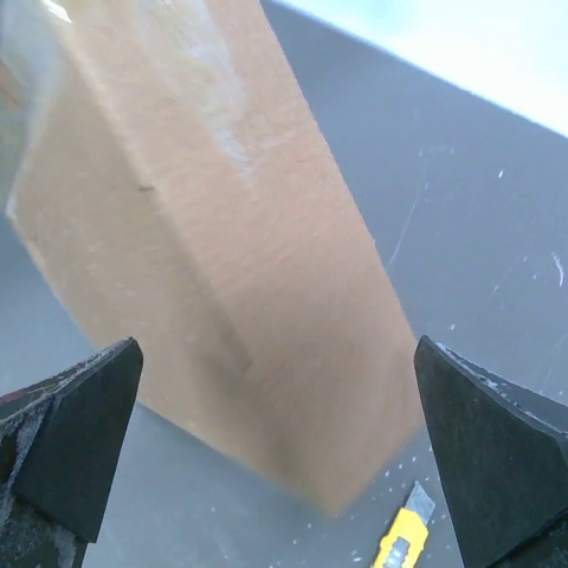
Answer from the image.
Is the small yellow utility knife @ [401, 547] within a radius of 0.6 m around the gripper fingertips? Yep
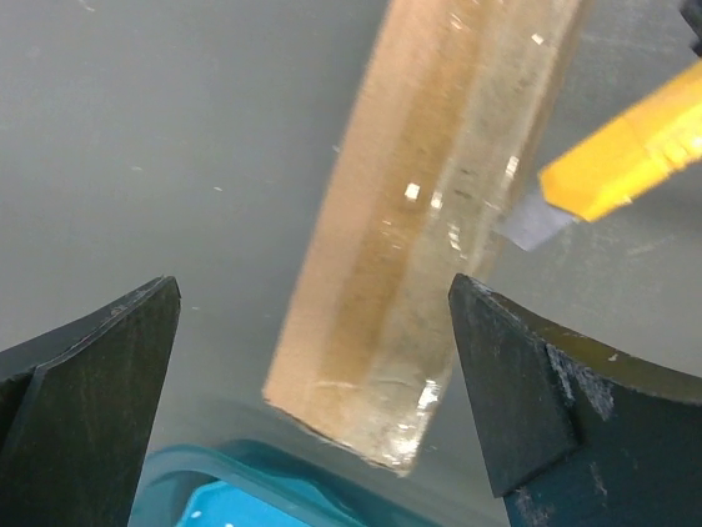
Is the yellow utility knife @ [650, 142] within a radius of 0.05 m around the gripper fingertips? Nope
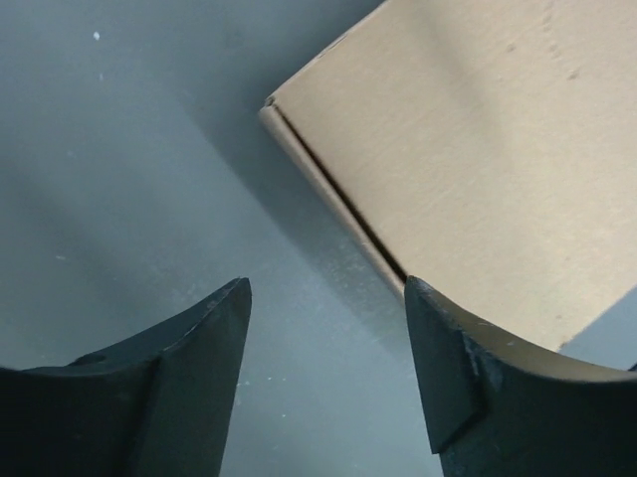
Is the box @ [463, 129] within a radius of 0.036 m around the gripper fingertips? Nope
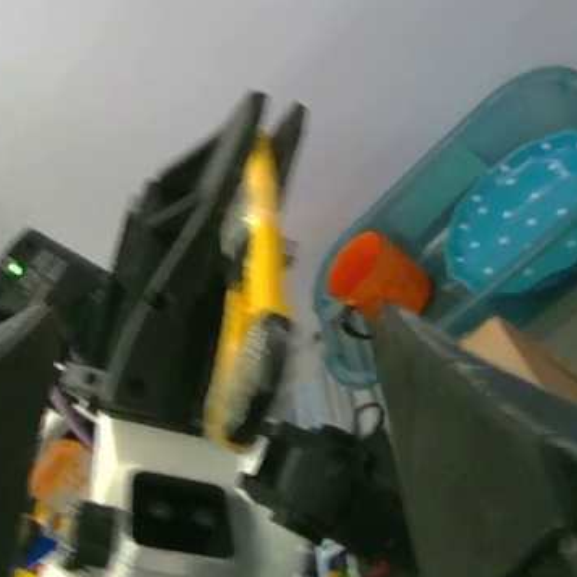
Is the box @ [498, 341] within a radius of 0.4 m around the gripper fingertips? Yep
